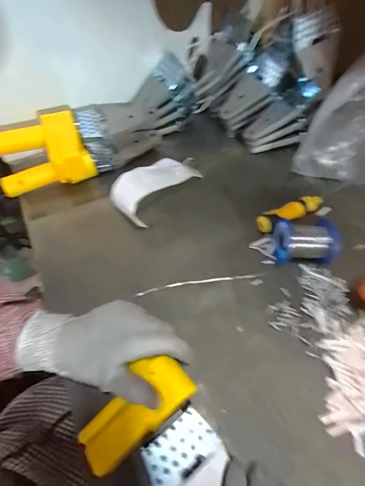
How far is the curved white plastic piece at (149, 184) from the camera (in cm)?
45.5
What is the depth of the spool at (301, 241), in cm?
39.2
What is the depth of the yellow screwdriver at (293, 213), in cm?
43.8
